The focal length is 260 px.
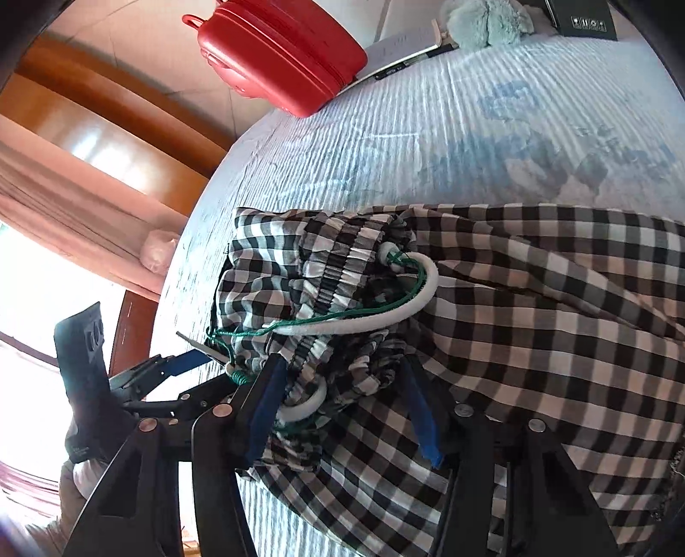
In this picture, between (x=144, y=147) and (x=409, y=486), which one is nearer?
(x=409, y=486)

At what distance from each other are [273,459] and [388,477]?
64 mm

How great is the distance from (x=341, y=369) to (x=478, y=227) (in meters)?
0.099

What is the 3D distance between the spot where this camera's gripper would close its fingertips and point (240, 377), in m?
0.058

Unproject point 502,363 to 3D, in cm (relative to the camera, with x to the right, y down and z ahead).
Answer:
(7.0, 3.2, 9.6)

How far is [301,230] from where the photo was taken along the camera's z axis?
128 millimetres

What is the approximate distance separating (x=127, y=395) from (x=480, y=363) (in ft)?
0.880

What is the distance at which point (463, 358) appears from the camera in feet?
0.364

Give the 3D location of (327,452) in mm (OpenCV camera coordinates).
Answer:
(-7, 92, 128)

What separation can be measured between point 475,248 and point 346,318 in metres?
0.077

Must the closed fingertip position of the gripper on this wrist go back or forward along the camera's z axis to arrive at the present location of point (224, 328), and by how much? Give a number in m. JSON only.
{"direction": "forward", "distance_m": 0.024}

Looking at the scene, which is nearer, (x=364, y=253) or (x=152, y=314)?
(x=364, y=253)

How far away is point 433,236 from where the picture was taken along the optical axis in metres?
0.142

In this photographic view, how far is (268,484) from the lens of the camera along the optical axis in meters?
0.142

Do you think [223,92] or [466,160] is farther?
[223,92]

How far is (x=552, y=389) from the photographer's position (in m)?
0.072

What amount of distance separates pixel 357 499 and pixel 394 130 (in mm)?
288

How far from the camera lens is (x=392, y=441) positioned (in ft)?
0.361

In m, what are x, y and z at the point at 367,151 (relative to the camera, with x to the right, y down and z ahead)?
(0.026, -0.130, 0.227)

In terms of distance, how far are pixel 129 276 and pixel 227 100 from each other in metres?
1.080

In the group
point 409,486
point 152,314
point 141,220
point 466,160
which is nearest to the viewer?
point 409,486

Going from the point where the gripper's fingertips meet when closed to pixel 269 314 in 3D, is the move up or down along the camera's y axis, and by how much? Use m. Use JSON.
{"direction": "up", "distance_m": 0.023}

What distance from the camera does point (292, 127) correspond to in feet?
1.234

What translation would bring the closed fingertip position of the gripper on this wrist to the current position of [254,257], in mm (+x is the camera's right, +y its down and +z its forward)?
(-53, -56, 25)

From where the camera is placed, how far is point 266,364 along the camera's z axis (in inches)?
4.02

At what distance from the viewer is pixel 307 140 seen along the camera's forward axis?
31.7cm

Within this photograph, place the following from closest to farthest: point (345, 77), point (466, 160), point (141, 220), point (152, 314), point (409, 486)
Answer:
point (409, 486)
point (466, 160)
point (345, 77)
point (141, 220)
point (152, 314)
